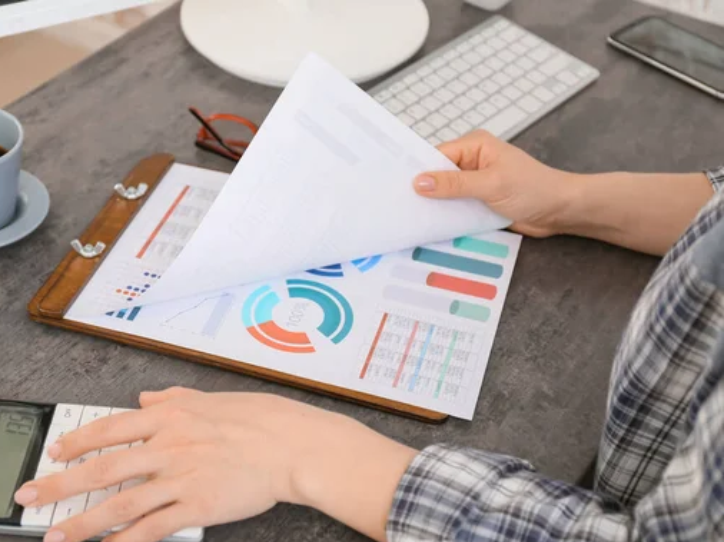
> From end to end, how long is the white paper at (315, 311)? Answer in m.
0.29 m
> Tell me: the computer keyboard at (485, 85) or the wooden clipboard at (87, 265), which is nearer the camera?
the wooden clipboard
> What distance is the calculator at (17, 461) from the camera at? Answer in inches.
36 in
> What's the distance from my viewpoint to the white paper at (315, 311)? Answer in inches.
40 in
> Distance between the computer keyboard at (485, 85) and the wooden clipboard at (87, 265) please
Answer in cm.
40 cm
